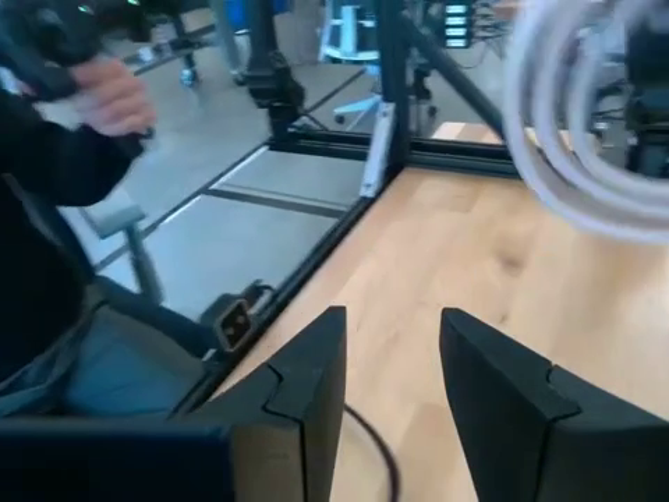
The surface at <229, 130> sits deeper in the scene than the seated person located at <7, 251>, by 2.690m.
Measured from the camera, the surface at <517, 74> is 0.174m away.
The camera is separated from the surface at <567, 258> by 0.517m.
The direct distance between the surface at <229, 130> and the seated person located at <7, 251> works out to 2.851m.
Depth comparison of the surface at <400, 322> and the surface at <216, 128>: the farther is the surface at <216, 128>.
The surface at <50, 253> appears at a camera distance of 0.831m.
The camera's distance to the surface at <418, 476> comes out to 0.351m.
